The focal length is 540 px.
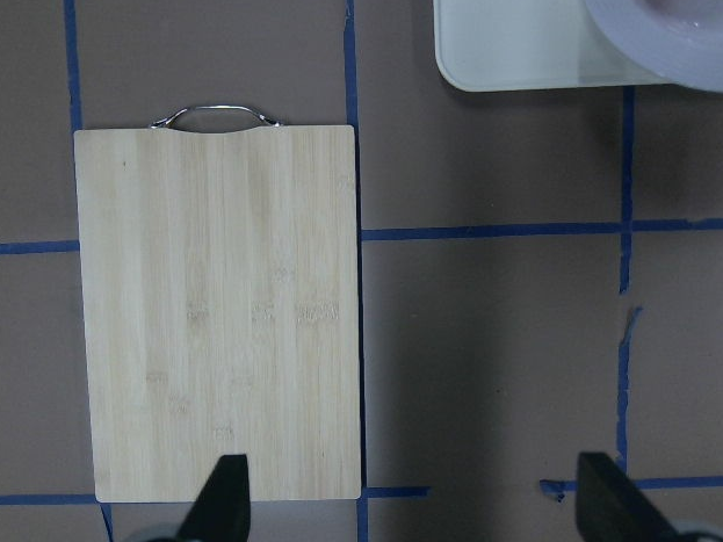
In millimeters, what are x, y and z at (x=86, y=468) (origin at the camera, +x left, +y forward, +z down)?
(254, 496, 182)

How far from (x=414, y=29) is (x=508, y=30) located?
0.079m

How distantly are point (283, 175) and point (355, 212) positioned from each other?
70mm

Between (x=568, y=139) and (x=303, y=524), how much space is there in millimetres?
419

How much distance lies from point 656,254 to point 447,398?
0.222 m

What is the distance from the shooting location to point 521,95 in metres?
0.462

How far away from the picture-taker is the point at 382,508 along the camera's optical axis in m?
0.496

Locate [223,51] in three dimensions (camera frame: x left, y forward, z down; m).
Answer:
(0.118, 0.463, -0.188)

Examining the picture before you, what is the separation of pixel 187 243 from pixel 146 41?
176 millimetres

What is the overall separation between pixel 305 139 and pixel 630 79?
0.282m

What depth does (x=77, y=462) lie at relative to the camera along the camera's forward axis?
496mm

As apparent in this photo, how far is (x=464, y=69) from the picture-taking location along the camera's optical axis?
1.504 feet

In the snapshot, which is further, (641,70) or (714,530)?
(714,530)

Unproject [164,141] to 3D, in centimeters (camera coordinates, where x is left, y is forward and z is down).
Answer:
(17.0, 46.6, -11.2)

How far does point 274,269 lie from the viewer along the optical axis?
473 mm

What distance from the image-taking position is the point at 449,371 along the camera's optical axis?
484 millimetres

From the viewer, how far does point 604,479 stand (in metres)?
0.128

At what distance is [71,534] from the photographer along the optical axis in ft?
1.647

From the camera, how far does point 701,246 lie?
1.523ft

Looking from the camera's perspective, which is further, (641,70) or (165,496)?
(165,496)
